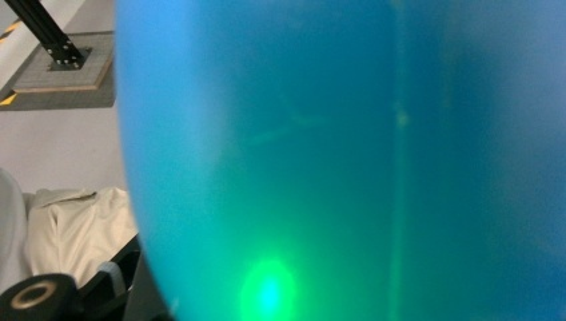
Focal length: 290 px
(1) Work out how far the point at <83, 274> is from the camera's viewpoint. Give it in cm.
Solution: 36.5
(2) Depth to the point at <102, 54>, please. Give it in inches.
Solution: 59.9
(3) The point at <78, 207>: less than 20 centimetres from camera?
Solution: no
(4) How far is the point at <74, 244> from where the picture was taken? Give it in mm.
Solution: 365
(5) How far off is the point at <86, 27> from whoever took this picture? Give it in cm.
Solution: 169.7
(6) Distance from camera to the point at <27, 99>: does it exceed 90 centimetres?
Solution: yes
